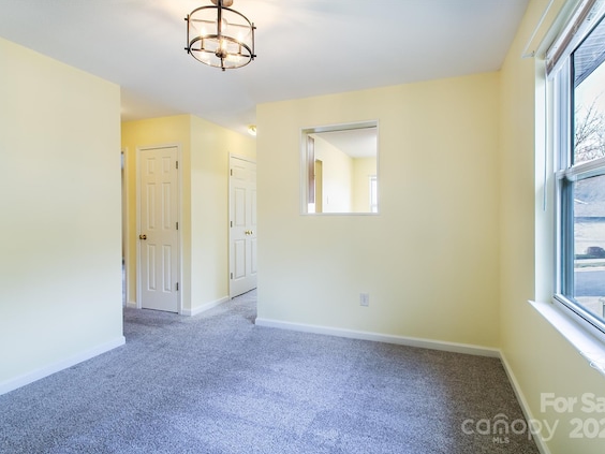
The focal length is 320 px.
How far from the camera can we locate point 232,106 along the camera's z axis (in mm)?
3593

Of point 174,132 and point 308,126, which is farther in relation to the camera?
point 174,132

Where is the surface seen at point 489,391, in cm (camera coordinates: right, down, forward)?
(126, 110, 216)

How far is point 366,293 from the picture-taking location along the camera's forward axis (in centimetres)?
312

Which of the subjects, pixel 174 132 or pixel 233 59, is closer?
pixel 233 59

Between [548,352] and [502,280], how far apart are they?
1.17 metres

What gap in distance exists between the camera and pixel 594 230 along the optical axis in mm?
1313

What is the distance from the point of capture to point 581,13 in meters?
1.29

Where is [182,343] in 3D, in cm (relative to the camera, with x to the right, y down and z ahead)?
(-111, 109, 305)

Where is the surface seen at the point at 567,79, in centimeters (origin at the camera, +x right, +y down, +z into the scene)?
(128, -71, 154)

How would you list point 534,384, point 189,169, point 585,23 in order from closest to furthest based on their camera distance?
point 585,23 → point 534,384 → point 189,169

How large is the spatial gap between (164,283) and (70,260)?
149cm

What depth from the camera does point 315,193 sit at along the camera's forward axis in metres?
3.76

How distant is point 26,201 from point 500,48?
357 cm

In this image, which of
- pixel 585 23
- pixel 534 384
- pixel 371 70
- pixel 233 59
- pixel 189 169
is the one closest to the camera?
pixel 585 23

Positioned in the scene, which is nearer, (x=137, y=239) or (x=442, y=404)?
(x=442, y=404)

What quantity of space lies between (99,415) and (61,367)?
91 centimetres

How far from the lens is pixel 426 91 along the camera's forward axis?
9.43 feet

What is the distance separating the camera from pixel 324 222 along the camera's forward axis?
3278mm

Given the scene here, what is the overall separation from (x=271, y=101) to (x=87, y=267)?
7.66 feet

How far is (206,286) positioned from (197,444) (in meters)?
2.61

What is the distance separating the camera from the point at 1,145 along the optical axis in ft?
7.32

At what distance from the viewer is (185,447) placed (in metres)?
1.67
